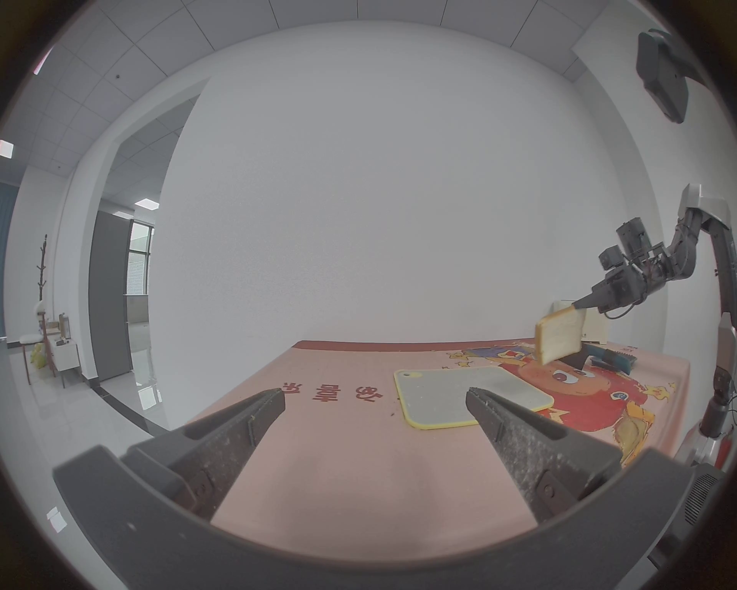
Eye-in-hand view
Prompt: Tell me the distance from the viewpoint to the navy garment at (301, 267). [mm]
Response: I can't find the navy garment in this picture.

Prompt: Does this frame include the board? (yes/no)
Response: yes

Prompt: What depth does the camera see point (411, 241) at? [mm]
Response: 682 millimetres

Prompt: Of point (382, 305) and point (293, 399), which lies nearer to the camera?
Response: point (293, 399)

